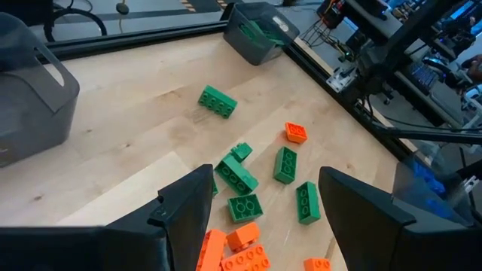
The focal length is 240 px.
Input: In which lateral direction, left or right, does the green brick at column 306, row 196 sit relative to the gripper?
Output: Easy: right.
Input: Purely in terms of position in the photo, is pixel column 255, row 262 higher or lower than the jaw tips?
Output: In the photo, pixel column 255, row 262 appears lower than the jaw tips.
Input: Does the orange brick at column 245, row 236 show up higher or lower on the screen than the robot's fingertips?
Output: The orange brick at column 245, row 236 is lower in the photo.
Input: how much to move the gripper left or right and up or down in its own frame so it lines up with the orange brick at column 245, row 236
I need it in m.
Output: Shift 0.008 metres to the left and 0.165 metres down.
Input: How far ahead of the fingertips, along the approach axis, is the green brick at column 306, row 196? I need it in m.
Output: Approx. 0.256 metres.
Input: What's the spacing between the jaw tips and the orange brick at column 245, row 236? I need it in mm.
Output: It's 222 millimetres.
